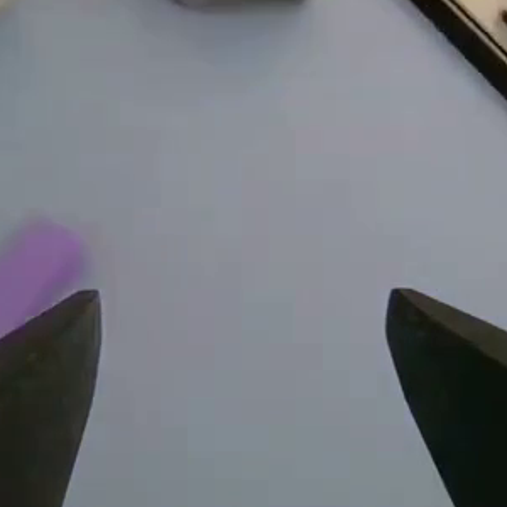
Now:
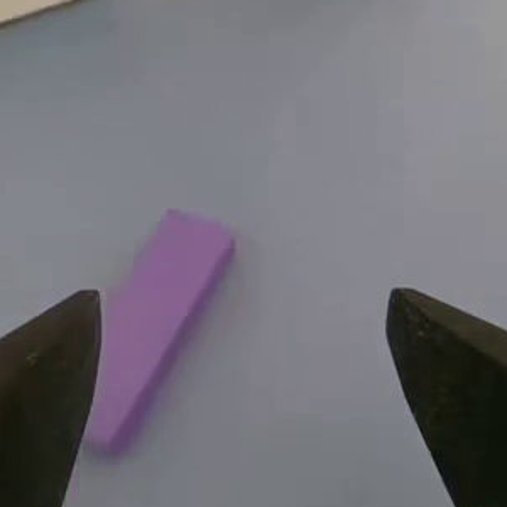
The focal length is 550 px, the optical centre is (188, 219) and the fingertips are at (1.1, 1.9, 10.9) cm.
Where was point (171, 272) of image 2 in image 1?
[27, 268]
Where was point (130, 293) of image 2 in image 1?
out of view
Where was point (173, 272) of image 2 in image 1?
[29, 268]
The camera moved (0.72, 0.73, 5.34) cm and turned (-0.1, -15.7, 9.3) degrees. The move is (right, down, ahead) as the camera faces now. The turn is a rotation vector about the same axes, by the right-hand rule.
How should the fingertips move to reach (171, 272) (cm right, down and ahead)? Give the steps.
Match in image 1: (27, 268)
Lens distortion: small, but the point shifts too little to triangulate reliably
Depth by eye: about 17.3 cm
Right of the camera = (x - centre x) * depth / focal length = (171 - 188) * 17.3 / 550 = -0.5 cm
Down from the camera = (y - centre y) * depth / focal length = (272 - 219) * 17.3 / 550 = 1.7 cm
Offset = (right, down, depth) - fingertips = (-0.5, 1.7, 17.3) - (1.1, 1.9, 10.9) = (-1.6, -0.2, 6.4) cm
Between the fingers? no
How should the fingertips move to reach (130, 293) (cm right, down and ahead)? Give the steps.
Match in image 1: out of view, so can't triangulate
Depth by eye: about 17.1 cm
Right of the camera = (x - centre x) * depth / focal length = (130 - 188) * 17.1 / 550 = -1.8 cm
Down from the camera = (y - centre y) * depth / focal length = (293 - 219) * 17.1 / 550 = 2.3 cm
Offset = (right, down, depth) - fingertips = (-1.8, 2.3, 17.1) - (1.1, 1.9, 10.9) = (-2.9, 0.4, 6.2) cm
Between the fingers? no
